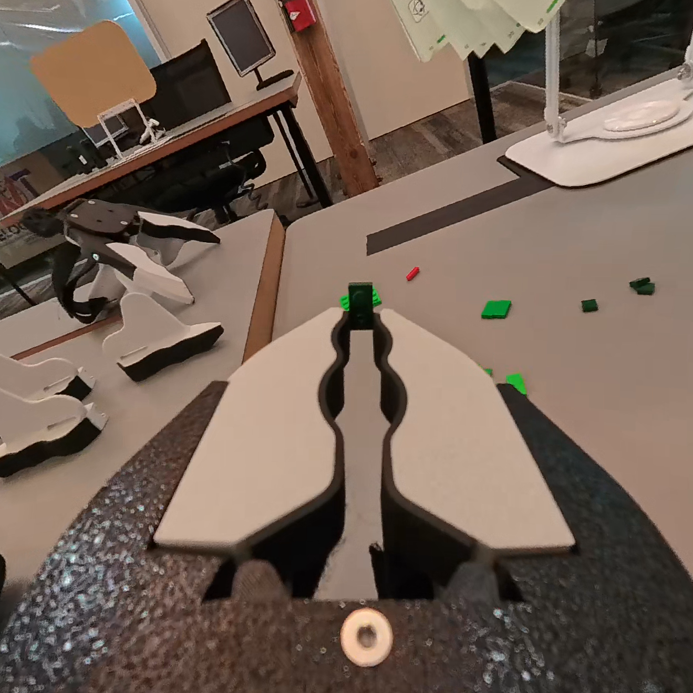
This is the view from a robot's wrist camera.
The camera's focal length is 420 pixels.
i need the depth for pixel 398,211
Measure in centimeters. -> ~47.8 centimeters
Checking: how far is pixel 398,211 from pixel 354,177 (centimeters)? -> ~212.0 centimeters
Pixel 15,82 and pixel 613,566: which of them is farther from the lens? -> Pixel 15,82
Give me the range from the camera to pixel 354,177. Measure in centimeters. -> ~243.2 centimeters
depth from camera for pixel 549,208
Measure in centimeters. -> ~35.9 centimeters
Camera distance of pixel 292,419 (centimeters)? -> ~8.6 centimeters
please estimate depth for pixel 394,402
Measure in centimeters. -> ~9.9 centimeters
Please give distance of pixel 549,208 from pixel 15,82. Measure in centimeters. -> ~439.7 centimeters
